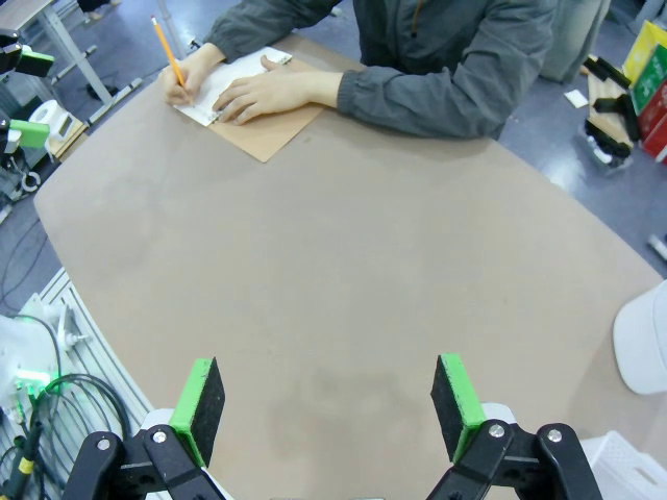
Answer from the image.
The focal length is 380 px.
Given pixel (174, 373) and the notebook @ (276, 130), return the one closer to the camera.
pixel (174, 373)
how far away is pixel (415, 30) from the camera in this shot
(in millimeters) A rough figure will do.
530 mm
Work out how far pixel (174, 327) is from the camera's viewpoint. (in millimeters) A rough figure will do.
446 mm
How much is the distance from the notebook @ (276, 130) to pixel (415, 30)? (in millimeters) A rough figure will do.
284 mm
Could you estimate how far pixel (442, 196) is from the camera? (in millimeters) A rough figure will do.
488 mm
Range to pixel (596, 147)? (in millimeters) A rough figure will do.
1443 mm
